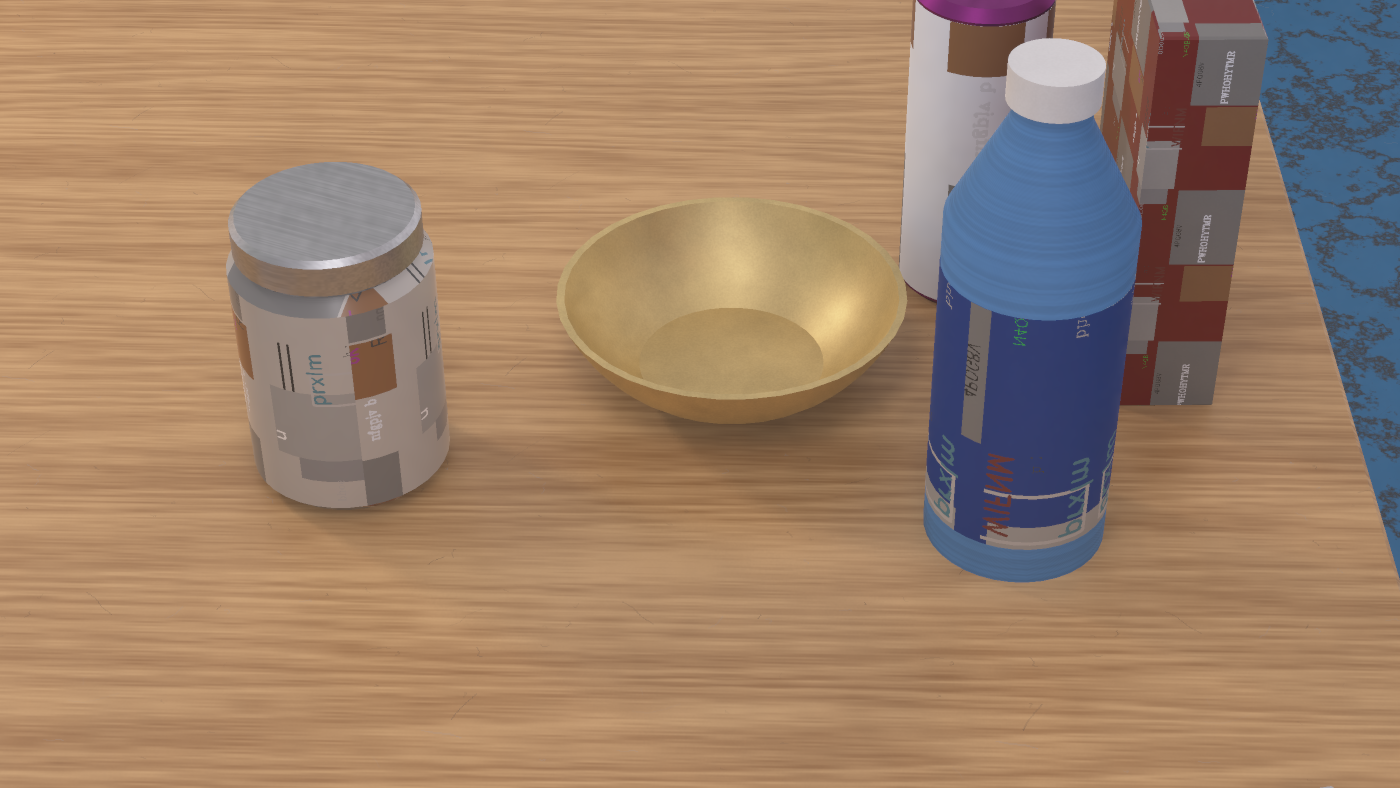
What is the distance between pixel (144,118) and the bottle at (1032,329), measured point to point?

It's about 48 cm.

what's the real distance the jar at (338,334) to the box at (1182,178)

Roughly 30 cm.

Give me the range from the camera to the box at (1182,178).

I'd say 86 cm.

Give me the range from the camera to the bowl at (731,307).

Roughly 96 cm from the viewpoint.

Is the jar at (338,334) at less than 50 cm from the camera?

no

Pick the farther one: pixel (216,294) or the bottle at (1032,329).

Pixel (216,294), by depth.

